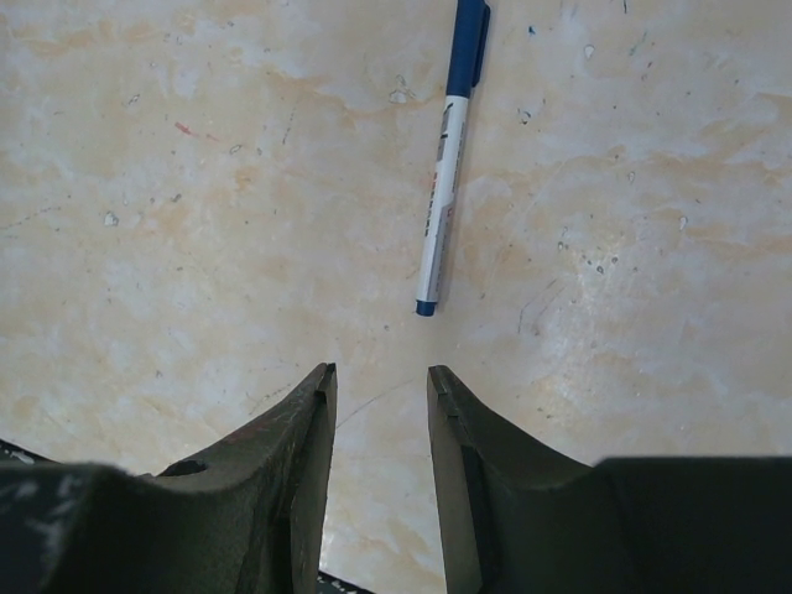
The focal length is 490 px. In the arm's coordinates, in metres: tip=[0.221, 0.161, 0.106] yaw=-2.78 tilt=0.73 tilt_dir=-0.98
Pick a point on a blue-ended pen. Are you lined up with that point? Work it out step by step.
Blue-ended pen: at (472, 25)
Going straight down, the gripper lands at: (421, 314)
Offset right in the picture ~ 0.021 m
Offset up in the picture ~ 0.126 m
Picture right, in the arm's axes = (cos(yaw), sin(yaw)) = (cos(-2.78), sin(-2.78)) = (-0.935, -0.354)
Picture up, in the arm's axes = (-sin(yaw), cos(yaw)) = (0.354, -0.935)
Move = offset right * picture right + offset up * picture up = 0.021 * (-0.935, -0.354) + 0.126 * (0.354, -0.935) = (0.025, -0.125) m
Goal = tip + move = (0.221, 0.161) + (0.025, -0.125) = (0.246, 0.036) m
Distance to move = sqrt(0.025**2 + (-0.125)**2) = 0.127 m
Lined up (within 0.02 m)? 0.127 >= 0.02, so no
